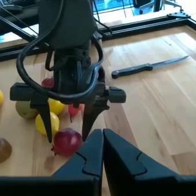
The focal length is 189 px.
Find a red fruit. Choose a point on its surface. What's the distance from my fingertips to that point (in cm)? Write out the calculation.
Where the fingertips would meet: pixel (105, 134), depth ≈ 10.9 cm
Red fruit: pixel (67, 140), depth ≈ 30.6 cm
Forward = object depth − fingertip depth = 30.6 − 10.9 = 19.7 cm
Right of the fingertips ≈ -4.2 cm
Down from the fingertips ≈ 4.4 cm
Distance = √(forward² + right² + down²) = √(19.7² + (-4.2)² + 4.4²) = 20.6 cm
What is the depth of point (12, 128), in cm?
39.3
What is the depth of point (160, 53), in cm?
52.9
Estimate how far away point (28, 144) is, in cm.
35.5
